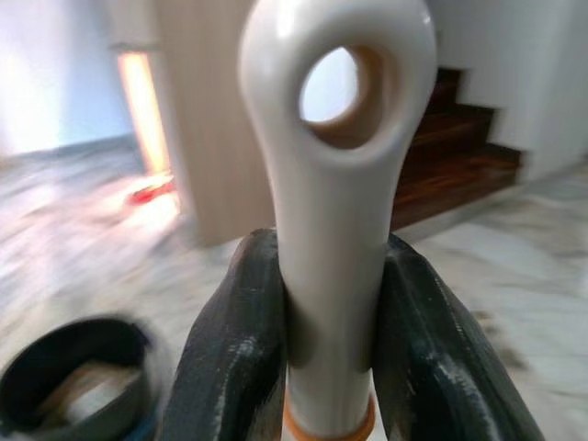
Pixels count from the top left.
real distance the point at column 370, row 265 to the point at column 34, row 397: 100.6 cm
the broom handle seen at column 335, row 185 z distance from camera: 5.8 cm
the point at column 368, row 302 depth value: 7.0 cm
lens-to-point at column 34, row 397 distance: 80.3 cm
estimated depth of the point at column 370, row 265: 6.6 cm
